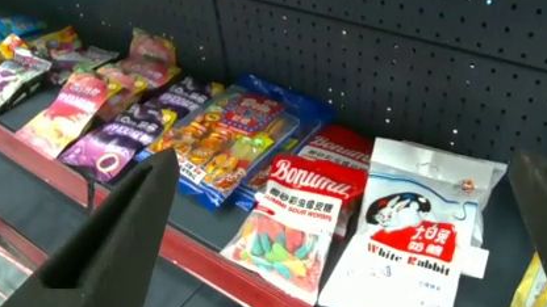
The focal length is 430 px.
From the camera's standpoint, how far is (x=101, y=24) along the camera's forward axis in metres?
0.923

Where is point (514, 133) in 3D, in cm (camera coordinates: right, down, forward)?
(29.9, -2.5, 51.1)

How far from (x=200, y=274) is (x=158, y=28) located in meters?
0.483

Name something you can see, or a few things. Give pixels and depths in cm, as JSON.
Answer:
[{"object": "white bag", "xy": [417, 251], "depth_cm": 44.3}]

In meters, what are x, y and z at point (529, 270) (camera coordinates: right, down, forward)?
(0.284, 0.130, 0.449)

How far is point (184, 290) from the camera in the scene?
87.4cm

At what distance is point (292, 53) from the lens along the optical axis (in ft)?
2.121

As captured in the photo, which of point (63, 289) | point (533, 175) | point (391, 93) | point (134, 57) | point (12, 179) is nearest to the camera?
point (63, 289)

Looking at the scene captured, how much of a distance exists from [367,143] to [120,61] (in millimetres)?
520

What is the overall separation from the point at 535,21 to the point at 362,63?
0.701ft

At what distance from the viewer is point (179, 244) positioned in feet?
1.789

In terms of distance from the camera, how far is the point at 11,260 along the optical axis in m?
1.069

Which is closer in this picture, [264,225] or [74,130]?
[264,225]

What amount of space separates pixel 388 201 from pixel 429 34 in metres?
0.205

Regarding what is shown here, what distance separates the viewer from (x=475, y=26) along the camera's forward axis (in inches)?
18.57

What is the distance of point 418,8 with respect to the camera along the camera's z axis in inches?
19.65

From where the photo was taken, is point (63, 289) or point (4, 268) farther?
point (4, 268)

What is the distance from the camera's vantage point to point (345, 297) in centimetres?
44.1
